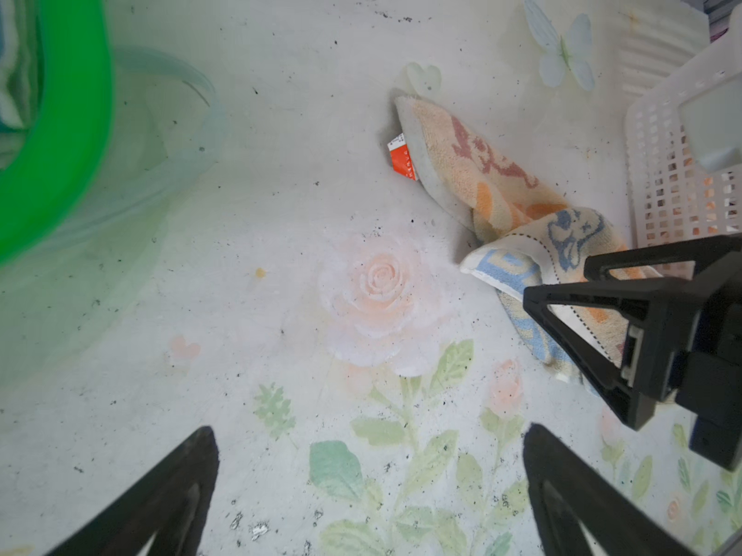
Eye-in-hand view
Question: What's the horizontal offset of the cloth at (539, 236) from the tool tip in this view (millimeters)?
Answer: 126 right

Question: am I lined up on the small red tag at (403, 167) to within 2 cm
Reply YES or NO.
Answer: NO

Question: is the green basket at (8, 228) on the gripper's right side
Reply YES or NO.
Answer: NO

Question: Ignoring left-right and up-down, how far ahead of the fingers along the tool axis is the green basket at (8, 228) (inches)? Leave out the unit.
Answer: 0.9

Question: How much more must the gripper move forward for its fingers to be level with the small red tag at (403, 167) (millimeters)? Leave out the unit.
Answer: 185

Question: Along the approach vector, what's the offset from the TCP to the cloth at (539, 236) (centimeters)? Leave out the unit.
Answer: 15.3

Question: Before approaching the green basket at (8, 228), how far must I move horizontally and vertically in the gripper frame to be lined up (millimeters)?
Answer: 100 left; 58 up

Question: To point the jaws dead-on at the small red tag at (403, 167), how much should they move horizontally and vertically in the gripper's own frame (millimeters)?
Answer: 27 right; 45 up

